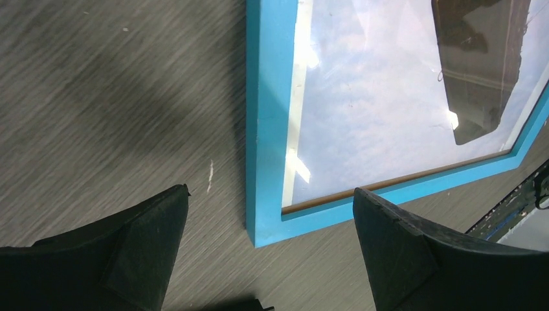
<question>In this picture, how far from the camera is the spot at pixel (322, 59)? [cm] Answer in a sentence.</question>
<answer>I'd estimate 16.8 centimeters.</answer>
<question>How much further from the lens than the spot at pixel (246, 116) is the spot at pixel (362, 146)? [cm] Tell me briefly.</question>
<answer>Roughly 4.7 centimeters.</answer>
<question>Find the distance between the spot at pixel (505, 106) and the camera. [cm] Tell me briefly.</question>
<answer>Around 28.6 centimeters.</answer>
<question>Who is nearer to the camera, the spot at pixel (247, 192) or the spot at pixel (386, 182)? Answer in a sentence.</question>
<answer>It looks like the spot at pixel (247, 192) is nearer.</answer>
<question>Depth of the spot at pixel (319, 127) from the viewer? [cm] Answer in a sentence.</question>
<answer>Its depth is about 19.2 centimeters.</answer>
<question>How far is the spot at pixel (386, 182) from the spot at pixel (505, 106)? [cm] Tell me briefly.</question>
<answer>Looks like 15.8 centimeters.</answer>
